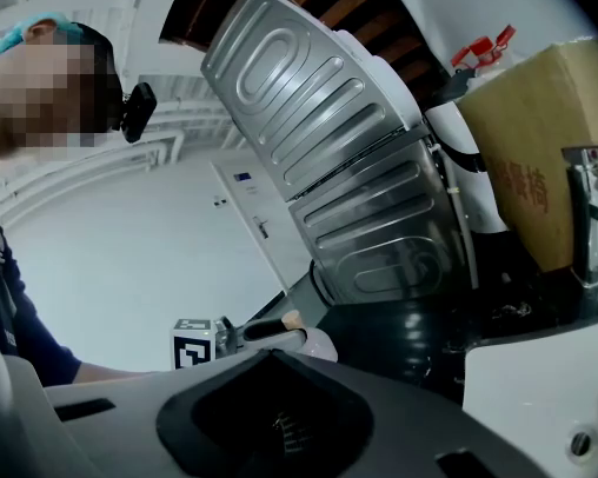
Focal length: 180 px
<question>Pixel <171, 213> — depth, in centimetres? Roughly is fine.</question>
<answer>162</answer>
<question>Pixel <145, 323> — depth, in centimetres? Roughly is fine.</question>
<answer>113</answer>
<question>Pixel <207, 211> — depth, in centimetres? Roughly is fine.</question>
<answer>193</answer>
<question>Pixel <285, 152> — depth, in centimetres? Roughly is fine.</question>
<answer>61</answer>
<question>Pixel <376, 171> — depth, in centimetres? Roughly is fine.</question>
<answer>49</answer>
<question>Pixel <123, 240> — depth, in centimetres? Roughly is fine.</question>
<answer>120</answer>
